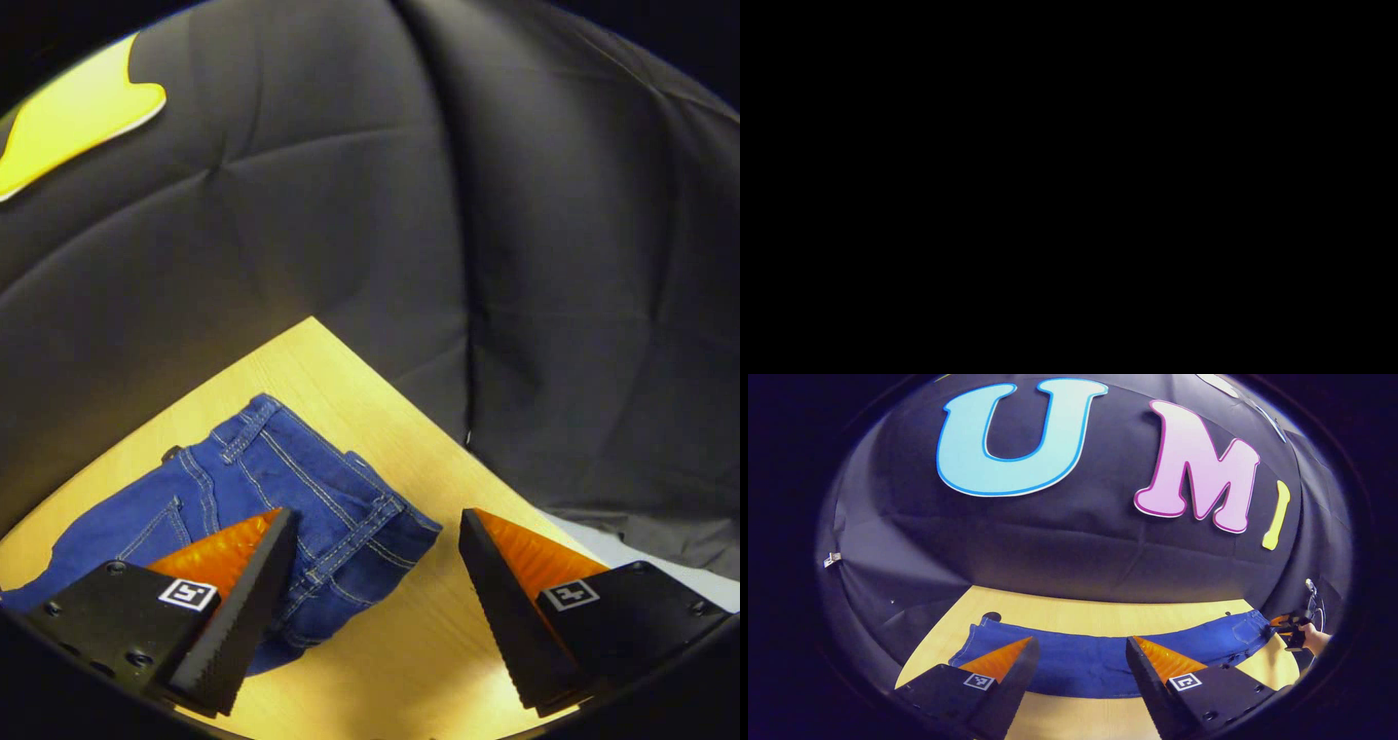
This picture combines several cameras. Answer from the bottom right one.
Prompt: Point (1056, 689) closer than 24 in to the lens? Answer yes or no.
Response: yes

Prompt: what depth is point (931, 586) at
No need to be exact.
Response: 17 in

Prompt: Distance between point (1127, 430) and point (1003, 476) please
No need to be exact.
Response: 9 in

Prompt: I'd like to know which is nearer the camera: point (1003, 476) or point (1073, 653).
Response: point (1003, 476)

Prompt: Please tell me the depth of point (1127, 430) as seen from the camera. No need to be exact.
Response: 9 in

